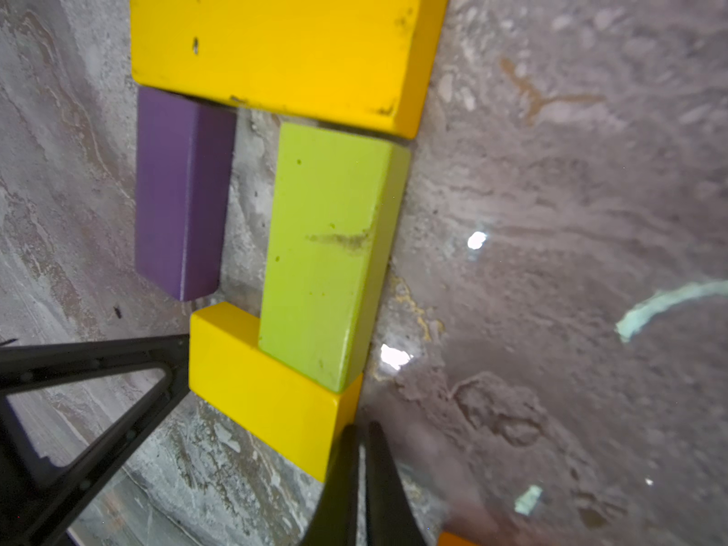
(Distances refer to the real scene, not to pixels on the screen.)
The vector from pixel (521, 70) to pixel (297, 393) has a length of 9cm.
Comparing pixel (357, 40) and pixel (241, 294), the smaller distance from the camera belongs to pixel (357, 40).
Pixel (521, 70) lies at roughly 6cm from the camera.
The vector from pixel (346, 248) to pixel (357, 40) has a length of 4cm.
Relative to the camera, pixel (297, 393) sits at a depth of 9cm.
